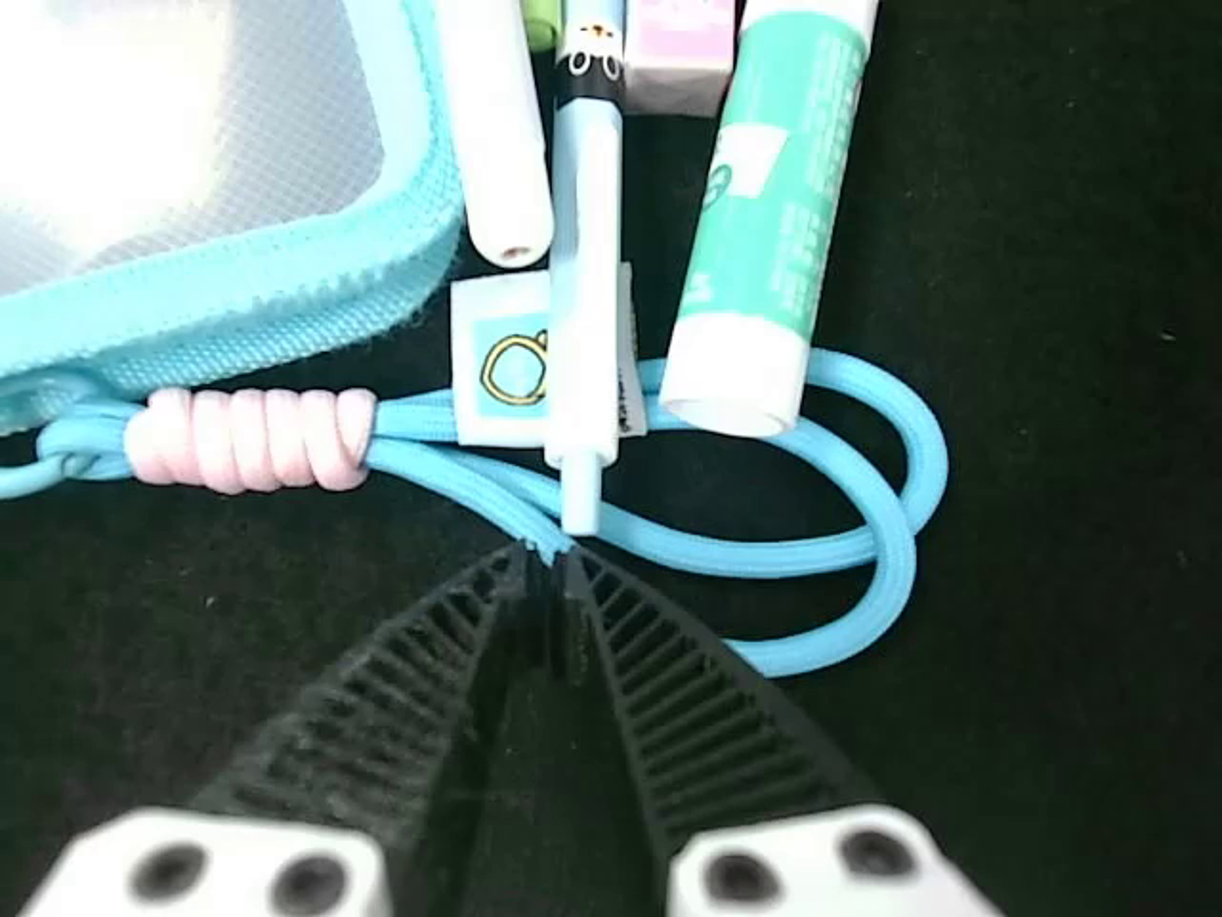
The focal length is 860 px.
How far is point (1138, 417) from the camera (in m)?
0.142
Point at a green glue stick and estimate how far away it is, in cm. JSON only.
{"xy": [776, 193], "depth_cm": 12.5}
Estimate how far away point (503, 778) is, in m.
0.138
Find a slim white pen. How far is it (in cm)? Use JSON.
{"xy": [583, 285], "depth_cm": 12.8}
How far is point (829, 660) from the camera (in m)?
0.135
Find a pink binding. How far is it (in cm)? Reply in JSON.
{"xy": [251, 434], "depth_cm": 13.0}
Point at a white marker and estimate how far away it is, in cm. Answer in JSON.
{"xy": [499, 136], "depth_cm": 11.9}
